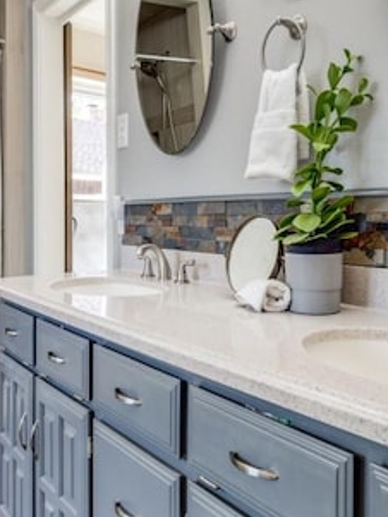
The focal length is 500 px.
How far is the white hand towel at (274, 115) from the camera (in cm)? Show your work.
Edge pixels: (290, 64), (273, 179)
Real size ~ 29.2 cm
Size in the image = sqrt((290 - 273)**2 + (179 - 64)**2) = 116 px
Depth = focal length * real size / size in the image = 500 * 29.2 / 116 = 125.9 cm
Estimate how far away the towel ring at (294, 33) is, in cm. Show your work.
Edge pixels: (299, 15), (299, 71)
Real size ~ 14.4 cm
Size in the image = 71 - 15 = 56 px
Depth = focal length * real size / size in the image = 500 * 14.4 / 56 = 128.6 cm
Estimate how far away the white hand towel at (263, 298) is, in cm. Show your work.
Edge pixels: (234, 296), (291, 296)
Real size ~ 12.4 cm
Size in the image = 291 - 234 = 57 px
Depth = focal length * real size / size in the image = 500 * 12.4 / 57 = 108.8 cm
